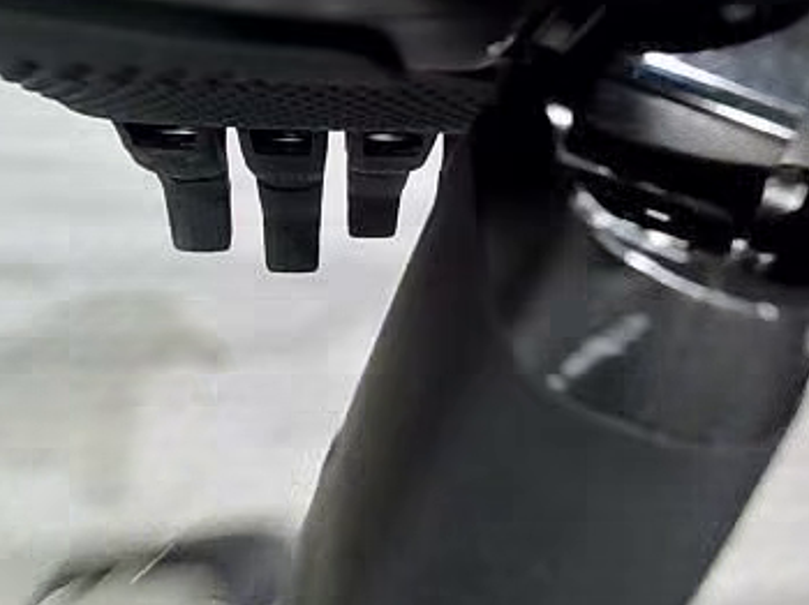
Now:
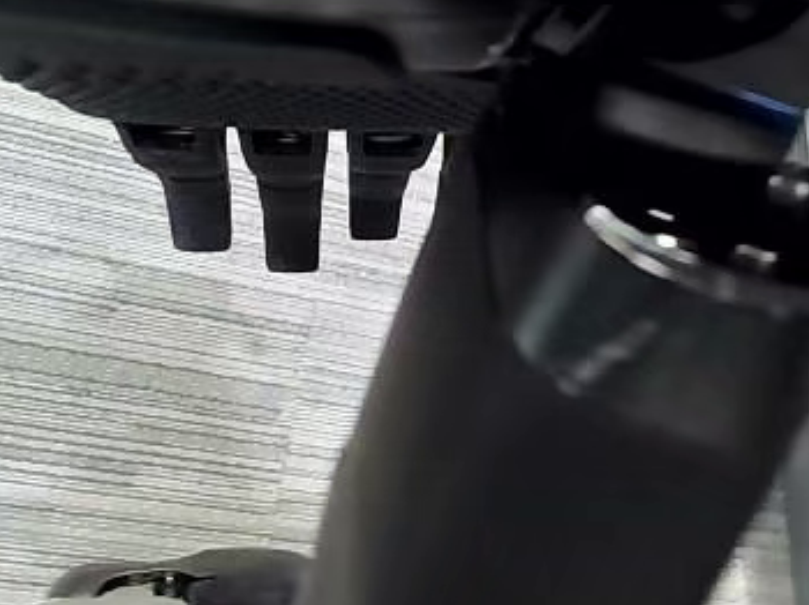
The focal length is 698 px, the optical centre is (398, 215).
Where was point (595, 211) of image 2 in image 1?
moved
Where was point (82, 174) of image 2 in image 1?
hidden
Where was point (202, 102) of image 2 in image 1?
on the gripper
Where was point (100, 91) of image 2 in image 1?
on the gripper
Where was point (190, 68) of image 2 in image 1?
on the gripper
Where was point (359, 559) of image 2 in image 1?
on the gripper
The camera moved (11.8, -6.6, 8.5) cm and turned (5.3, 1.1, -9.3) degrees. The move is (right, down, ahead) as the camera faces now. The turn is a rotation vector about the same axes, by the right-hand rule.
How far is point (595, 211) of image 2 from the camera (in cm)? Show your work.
Same point in image 1: it moved, so can't triangulate
Estimated depth ≈ 8.4 cm
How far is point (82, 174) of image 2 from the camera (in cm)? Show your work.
Same point in image 1: hidden, so can't triangulate
Estimated depth ≈ 60.2 cm
